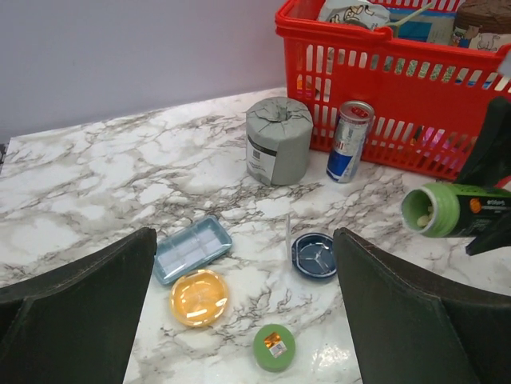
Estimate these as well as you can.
To come in line with the gripper, should the blue dish at (311, 250) be moved right or left in this photo?
left
Picture-wise, does getting the blue dish at (311, 250) to the orange container at (428, 91) require moving it down or up?
up
Assuming the orange container at (428, 91) stays put, should the green bottle at (439, 210) be carried down or up in the picture to reach it?
up
Which way across the photo must the green bottle at (439, 210) be dragged so that it reaches the blue dish at (311, 250)? Answer right or left.
left
Using the blue dish at (311, 250) as the anchor, say whether the orange container at (428, 91) is right or left of it in the image.
right
In this wrist-camera image, is the blue dish at (311, 250) closer to the camera than the green bottle at (439, 210) or farther from it?
farther
Would you say the orange container at (428, 91) is closer to the viewer than the green bottle at (439, 210), or farther from the viewer?
farther
